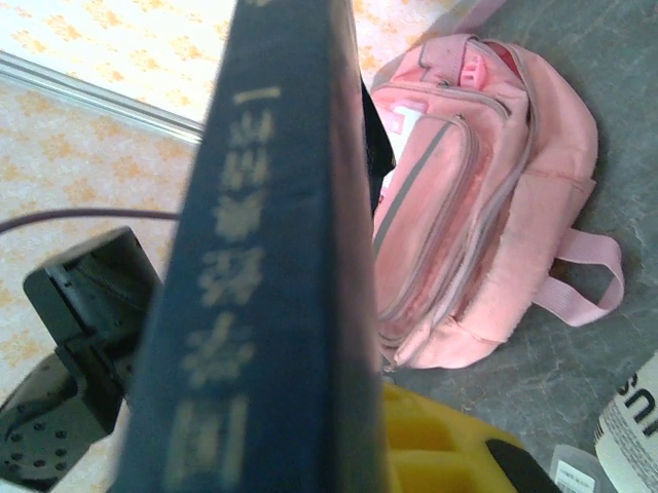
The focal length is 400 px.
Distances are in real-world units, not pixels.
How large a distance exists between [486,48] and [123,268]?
0.393 m

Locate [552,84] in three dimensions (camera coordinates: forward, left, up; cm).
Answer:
(33.7, -18.5, 13.4)

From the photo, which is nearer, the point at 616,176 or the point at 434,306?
the point at 616,176

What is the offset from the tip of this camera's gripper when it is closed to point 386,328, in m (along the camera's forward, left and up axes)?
(0.310, -0.053, -0.050)

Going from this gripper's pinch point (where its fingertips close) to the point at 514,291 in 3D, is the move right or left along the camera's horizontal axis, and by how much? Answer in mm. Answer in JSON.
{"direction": "right", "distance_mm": 135}

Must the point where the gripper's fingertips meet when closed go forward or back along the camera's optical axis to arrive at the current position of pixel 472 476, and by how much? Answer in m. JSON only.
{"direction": "back", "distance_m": 0.039}

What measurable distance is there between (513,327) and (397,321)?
11.0 centimetres

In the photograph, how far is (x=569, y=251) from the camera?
0.965ft

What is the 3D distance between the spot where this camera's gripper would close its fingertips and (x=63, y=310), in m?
0.235

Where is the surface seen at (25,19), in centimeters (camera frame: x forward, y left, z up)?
(63.4, 48.9, 35.6)

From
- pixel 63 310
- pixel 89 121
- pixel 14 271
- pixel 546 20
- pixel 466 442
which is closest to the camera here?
pixel 466 442

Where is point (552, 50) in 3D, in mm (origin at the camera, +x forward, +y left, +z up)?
(383, -211, 185)

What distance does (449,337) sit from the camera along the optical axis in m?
0.351

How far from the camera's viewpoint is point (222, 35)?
605 millimetres

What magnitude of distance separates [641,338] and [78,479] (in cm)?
77.6

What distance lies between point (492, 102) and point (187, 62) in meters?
0.524

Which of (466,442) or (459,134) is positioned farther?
(459,134)

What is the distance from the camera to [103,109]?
30.64 inches

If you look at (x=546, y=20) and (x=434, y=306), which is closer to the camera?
(x=434, y=306)

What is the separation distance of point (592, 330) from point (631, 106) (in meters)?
0.168

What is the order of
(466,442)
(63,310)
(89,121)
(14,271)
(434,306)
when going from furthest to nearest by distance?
(89,121) → (14,271) → (434,306) → (63,310) → (466,442)

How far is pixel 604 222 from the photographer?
291mm

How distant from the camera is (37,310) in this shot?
0.250 metres

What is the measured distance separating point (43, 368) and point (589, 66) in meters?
0.491

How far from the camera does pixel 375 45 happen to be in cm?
57.7

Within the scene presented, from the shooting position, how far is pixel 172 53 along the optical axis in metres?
0.657

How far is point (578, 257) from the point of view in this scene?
287mm
